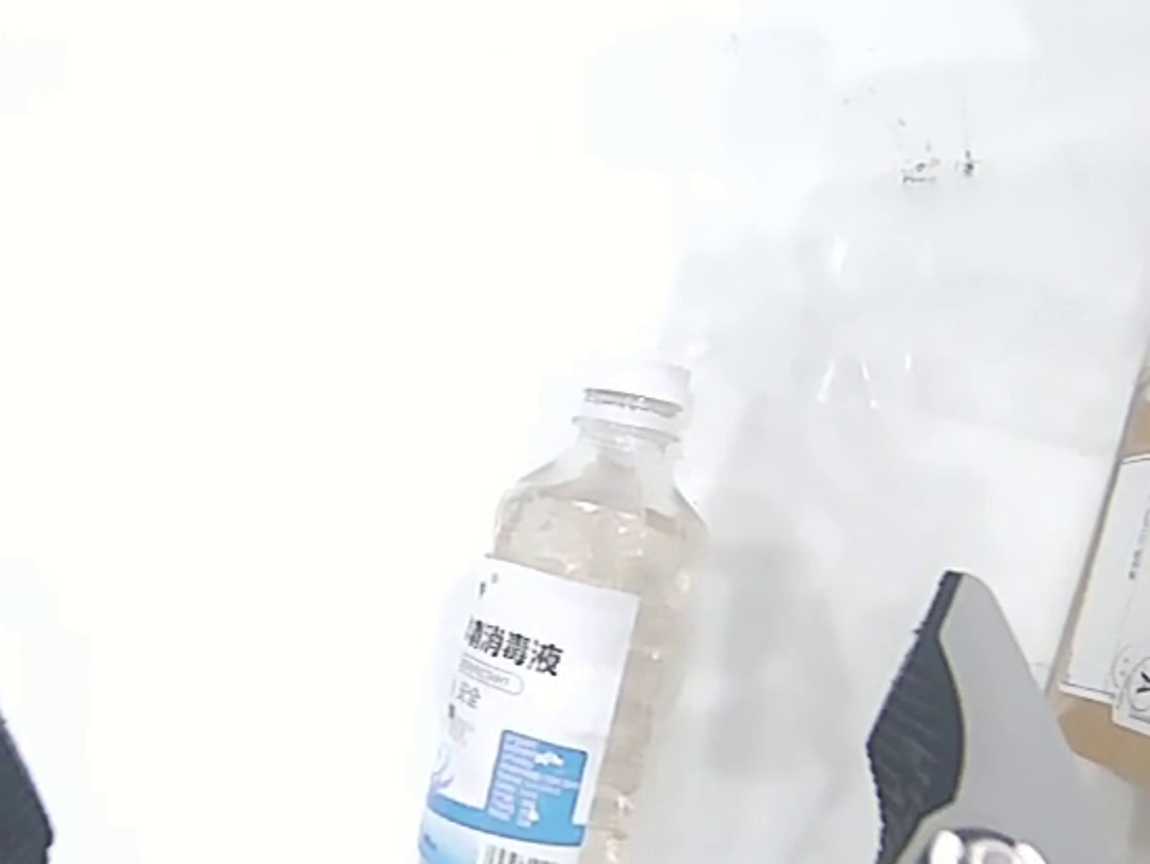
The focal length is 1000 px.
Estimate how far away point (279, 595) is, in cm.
34.6
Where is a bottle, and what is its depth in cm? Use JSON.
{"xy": [567, 674], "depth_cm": 26.6}
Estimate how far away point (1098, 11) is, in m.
0.312
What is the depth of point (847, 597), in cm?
32.6
